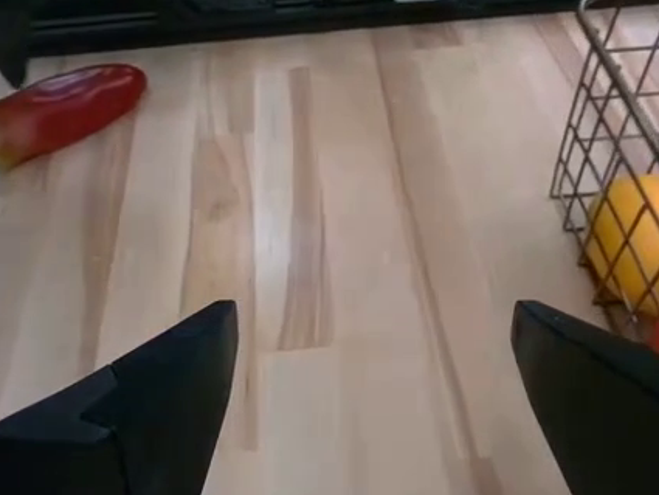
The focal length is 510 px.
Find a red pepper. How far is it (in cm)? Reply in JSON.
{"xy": [61, 107], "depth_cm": 34.4}
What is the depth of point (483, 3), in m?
0.423
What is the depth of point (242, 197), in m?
0.329
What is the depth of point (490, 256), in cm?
30.0
